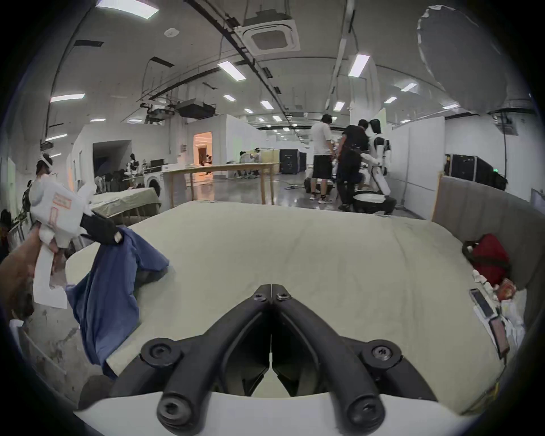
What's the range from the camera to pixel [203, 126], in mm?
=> 6397 mm
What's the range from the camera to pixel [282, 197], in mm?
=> 3534 mm
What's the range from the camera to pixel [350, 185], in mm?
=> 2376 mm
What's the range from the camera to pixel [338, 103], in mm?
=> 5230 mm
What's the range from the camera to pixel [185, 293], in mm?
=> 344 mm
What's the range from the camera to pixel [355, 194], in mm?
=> 2370 mm
